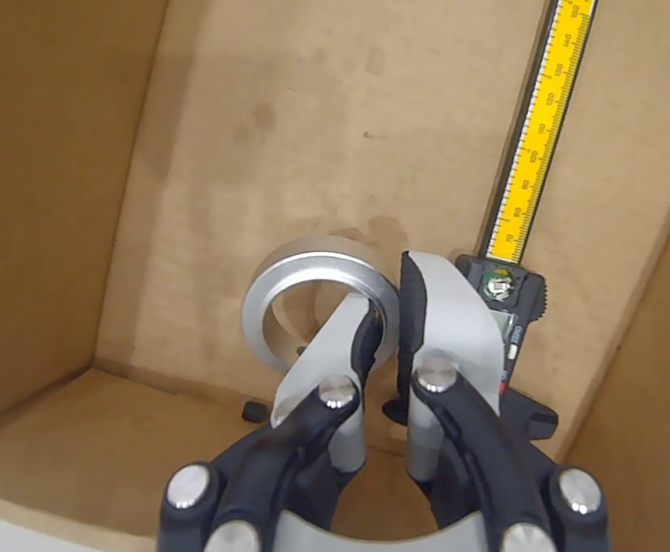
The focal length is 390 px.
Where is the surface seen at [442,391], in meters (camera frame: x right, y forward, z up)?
(0.023, 0.079, -0.024)

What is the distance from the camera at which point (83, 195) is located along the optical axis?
0.409ft

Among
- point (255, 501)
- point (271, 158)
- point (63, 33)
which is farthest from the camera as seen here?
point (271, 158)

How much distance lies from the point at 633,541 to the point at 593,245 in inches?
4.24

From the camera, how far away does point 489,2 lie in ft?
0.42

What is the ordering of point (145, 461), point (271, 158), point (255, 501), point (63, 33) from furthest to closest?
1. point (271, 158)
2. point (145, 461)
3. point (63, 33)
4. point (255, 501)

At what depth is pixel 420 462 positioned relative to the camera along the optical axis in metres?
0.09

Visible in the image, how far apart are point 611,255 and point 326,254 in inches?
4.57

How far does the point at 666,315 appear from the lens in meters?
0.13

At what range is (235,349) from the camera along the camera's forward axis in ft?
0.51

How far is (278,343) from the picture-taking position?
0.13 metres

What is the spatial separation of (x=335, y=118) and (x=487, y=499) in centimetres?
12.3

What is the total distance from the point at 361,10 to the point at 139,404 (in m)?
0.16

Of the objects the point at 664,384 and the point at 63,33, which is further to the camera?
the point at 664,384

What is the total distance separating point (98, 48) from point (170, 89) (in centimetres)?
2.9

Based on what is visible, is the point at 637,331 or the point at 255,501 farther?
the point at 637,331

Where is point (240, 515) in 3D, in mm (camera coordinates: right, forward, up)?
(-15, 63, -39)

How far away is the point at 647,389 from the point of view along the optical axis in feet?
0.42

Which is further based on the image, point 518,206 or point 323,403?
point 518,206

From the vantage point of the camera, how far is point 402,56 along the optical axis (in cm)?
13.3

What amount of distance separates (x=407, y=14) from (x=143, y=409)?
0.17 meters

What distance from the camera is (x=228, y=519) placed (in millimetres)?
63

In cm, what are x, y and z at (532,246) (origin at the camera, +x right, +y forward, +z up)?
(7.7, 14.2, 1.2)
